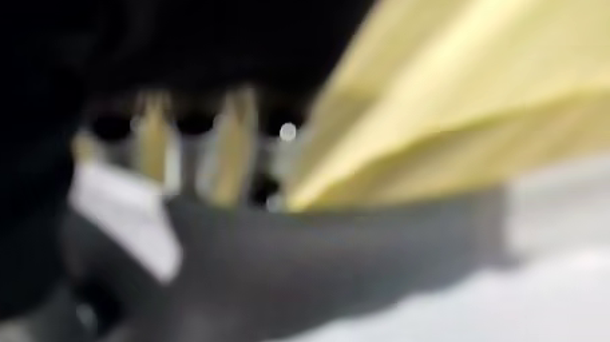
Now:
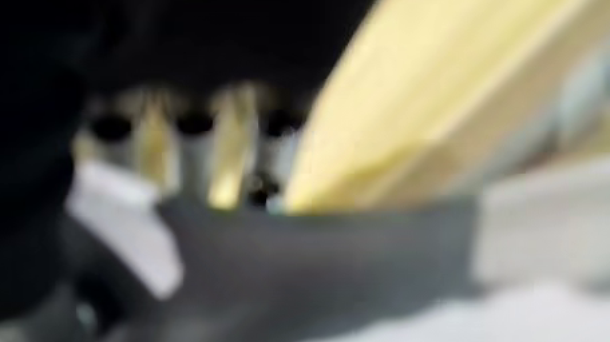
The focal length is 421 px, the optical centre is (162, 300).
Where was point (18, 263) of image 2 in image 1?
on the gripper
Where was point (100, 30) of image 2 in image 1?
on the gripper
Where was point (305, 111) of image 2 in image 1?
on the gripper
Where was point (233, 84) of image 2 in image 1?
on the gripper
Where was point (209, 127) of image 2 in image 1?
on the gripper
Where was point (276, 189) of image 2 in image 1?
on the gripper
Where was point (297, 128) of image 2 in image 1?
on the gripper
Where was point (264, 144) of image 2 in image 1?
on the gripper
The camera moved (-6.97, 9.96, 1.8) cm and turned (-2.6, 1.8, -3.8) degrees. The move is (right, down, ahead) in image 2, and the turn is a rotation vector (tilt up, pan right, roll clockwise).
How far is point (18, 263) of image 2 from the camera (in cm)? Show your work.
In image 1: it moves with the camera, so can't triangulate
Depth ~ 7.0 cm
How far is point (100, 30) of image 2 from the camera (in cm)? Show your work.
In image 1: it moves with the camera, so can't triangulate
Depth ~ 5.6 cm
